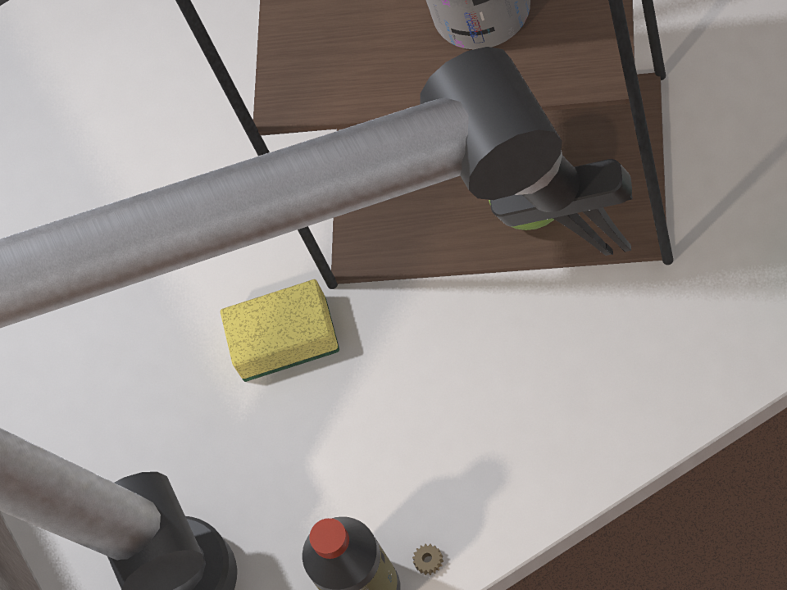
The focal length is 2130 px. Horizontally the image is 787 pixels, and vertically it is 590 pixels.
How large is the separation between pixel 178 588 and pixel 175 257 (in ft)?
1.635

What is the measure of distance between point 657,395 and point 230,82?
0.484 m

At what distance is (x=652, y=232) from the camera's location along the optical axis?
192.0 cm

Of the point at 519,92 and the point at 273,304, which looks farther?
the point at 273,304

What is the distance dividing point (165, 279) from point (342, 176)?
2.013 feet

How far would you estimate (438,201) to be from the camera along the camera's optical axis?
1.979 metres

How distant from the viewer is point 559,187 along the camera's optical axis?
156.4cm

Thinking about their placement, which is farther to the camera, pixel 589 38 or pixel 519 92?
pixel 589 38

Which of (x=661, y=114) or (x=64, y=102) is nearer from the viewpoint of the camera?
(x=661, y=114)

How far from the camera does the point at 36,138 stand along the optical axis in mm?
2112

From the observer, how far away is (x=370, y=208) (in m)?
1.991

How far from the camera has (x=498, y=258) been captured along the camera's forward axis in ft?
6.367

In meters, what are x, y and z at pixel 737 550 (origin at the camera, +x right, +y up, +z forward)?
(0.425, -0.316, 2.633)

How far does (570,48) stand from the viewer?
1.695m

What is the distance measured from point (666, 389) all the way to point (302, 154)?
1.813ft

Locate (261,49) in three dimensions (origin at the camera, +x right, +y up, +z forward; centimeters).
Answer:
(-10.9, 20.2, 175.6)

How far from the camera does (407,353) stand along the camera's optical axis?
1.926 metres

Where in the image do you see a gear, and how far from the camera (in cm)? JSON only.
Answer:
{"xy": [430, 565], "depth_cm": 182.4}
